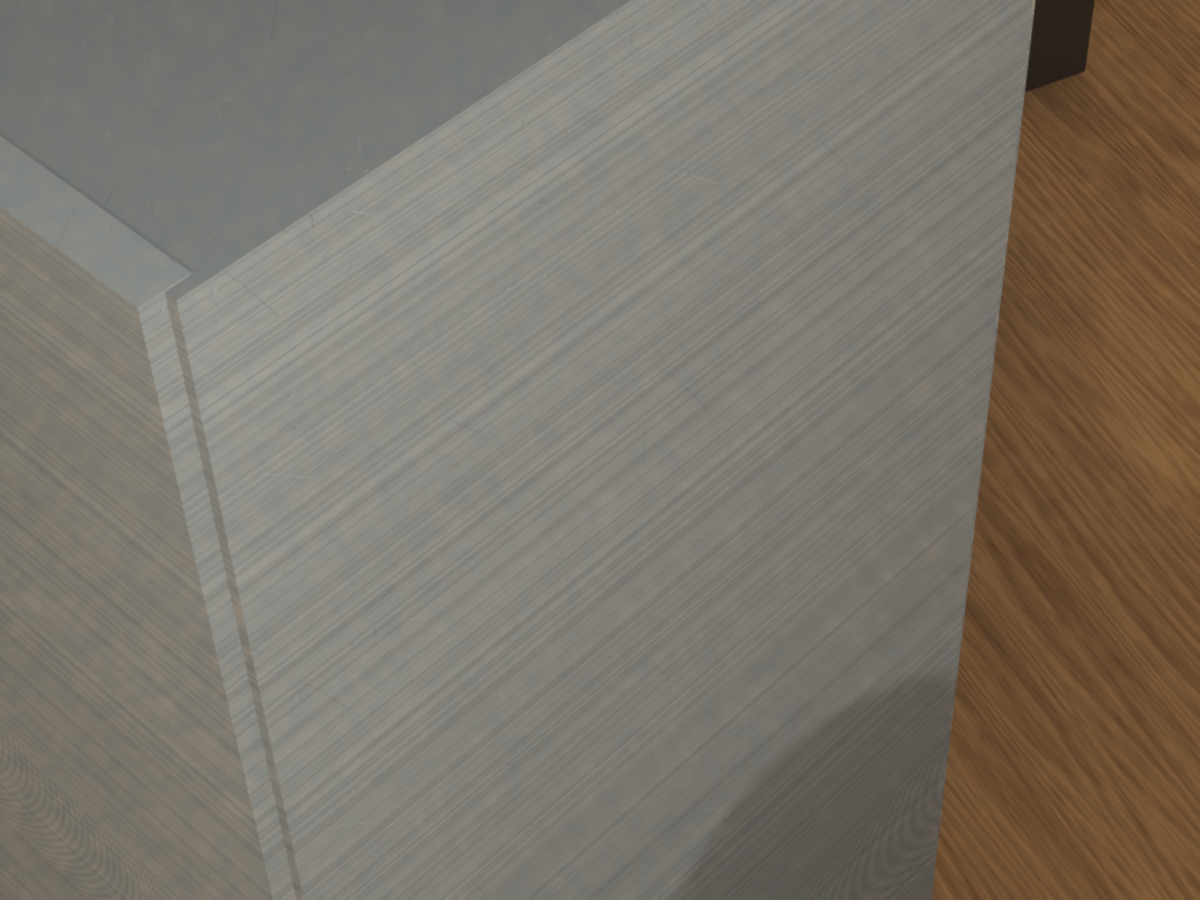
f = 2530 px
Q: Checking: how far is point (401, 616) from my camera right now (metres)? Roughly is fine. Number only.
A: 0.60
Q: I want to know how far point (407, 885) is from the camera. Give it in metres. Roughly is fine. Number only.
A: 0.67
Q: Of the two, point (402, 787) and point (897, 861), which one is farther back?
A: point (897, 861)
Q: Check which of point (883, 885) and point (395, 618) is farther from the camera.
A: point (883, 885)
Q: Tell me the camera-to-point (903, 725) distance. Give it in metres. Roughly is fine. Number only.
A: 0.88
